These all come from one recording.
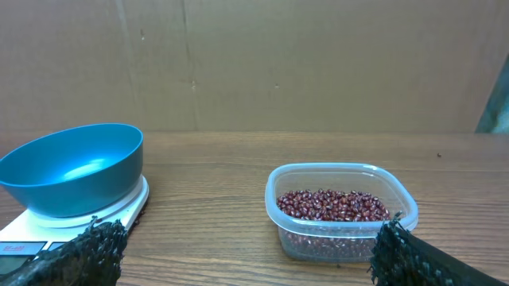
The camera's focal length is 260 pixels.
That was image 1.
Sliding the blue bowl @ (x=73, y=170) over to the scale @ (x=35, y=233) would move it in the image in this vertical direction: down.
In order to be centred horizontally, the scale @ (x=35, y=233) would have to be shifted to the right.
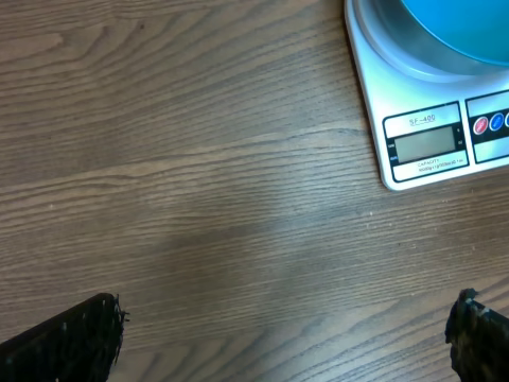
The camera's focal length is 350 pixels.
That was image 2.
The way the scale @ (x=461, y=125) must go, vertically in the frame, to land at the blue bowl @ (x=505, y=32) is up.
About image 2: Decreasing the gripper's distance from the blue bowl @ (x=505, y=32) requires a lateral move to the right.
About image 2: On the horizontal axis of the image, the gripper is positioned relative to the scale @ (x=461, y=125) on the left.
